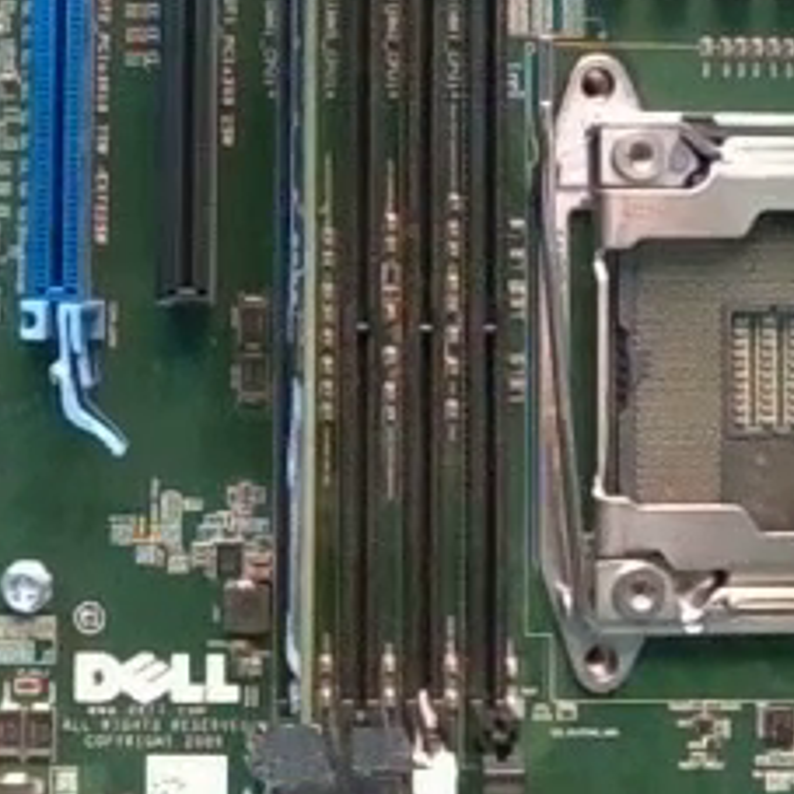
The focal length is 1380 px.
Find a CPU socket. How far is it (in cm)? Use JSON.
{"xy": [781, 442], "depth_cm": 22.5}
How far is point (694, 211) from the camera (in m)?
0.220
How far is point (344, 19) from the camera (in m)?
0.228
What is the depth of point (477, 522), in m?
0.222
